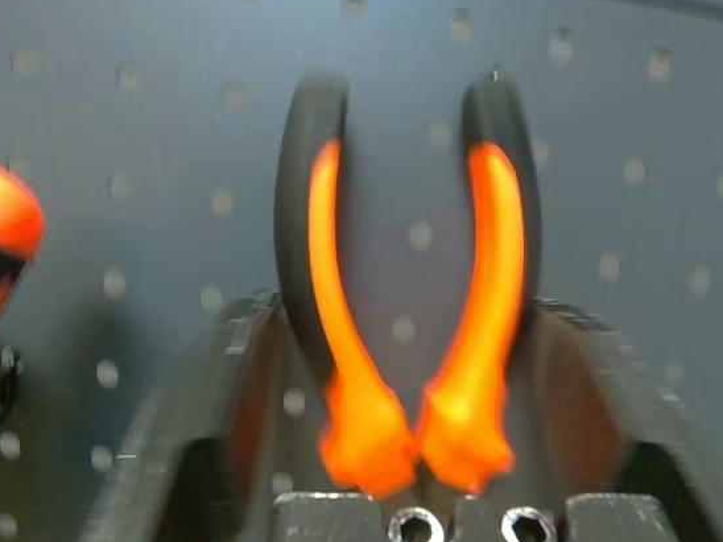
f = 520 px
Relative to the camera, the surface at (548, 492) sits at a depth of 5.7 in.
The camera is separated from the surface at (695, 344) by 5.5 in.
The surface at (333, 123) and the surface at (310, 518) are 3.2 in apart.
